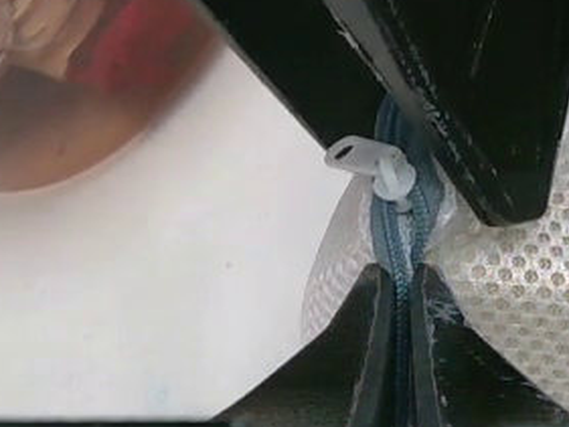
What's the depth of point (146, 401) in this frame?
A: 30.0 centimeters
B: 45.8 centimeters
B: 45.8 centimeters
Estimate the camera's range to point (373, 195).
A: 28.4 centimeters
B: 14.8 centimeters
B: 14.8 centimeters
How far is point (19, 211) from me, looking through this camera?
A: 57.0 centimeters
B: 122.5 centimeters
A: 57.0 centimeters
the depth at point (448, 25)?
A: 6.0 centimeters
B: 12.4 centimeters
B: 12.4 centimeters
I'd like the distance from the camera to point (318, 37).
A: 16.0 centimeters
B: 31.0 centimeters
A: 16.0 centimeters
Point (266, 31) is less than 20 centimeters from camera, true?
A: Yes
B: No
A: Yes
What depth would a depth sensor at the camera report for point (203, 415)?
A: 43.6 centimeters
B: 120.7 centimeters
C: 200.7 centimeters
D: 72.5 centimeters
A: 43.6 centimeters
